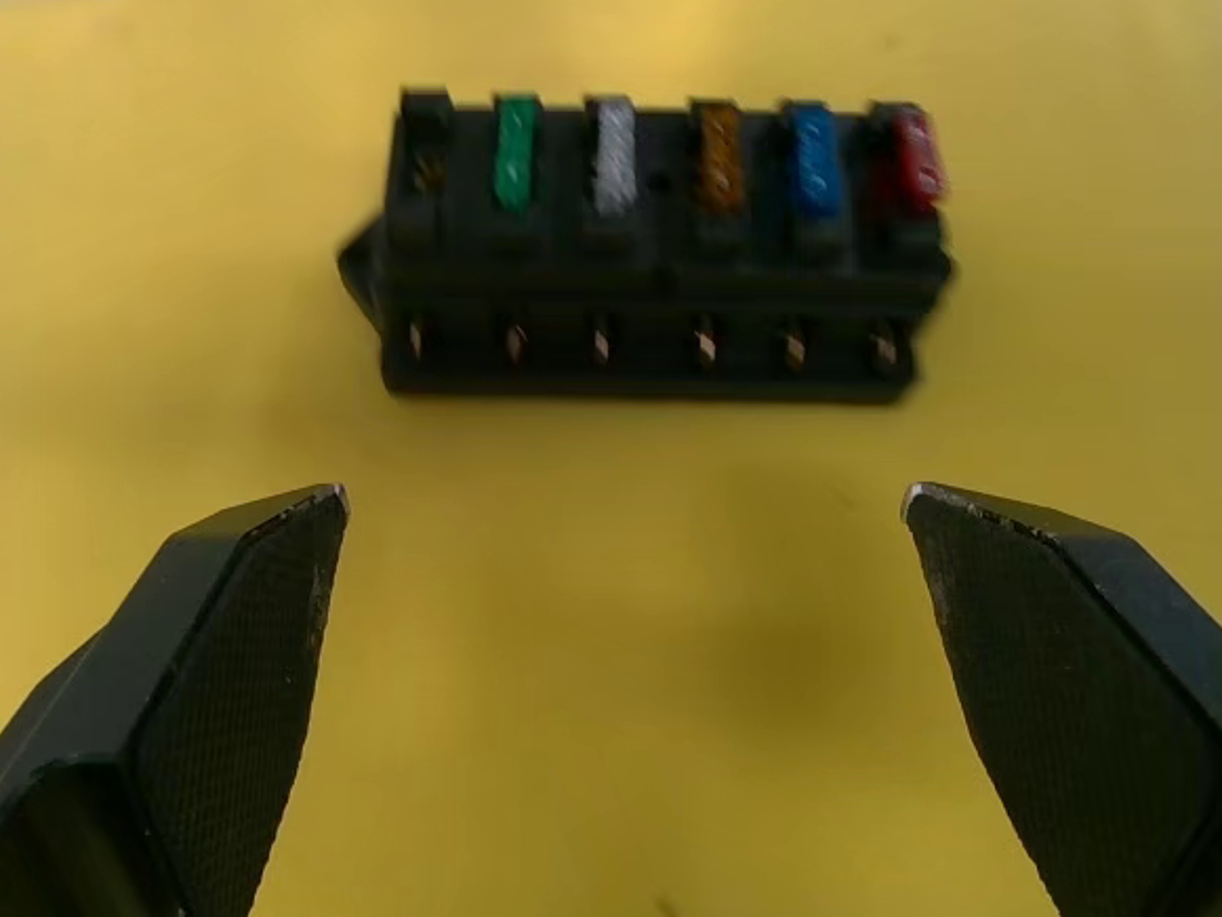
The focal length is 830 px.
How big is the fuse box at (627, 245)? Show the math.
Real size ≈ 10.1 cm
Opposite edges: (352, 240), (947, 252)
Size in pixels = √((947 - 352)² + (252 - 240)²) = 595 px
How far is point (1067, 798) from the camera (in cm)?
6.9
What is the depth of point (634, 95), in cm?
17.5
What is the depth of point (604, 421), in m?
0.144
